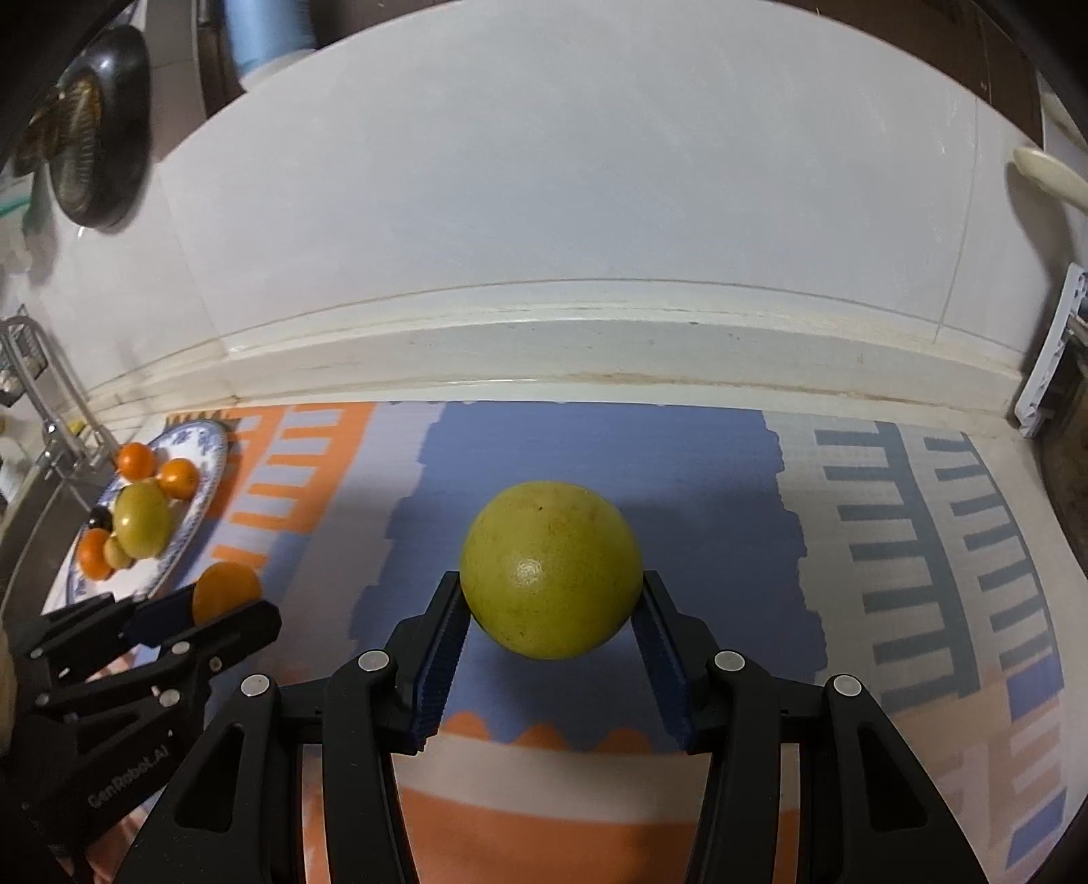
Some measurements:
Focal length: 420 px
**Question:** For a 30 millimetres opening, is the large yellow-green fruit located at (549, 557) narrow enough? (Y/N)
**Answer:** N

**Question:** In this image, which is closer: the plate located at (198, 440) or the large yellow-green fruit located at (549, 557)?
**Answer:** The large yellow-green fruit

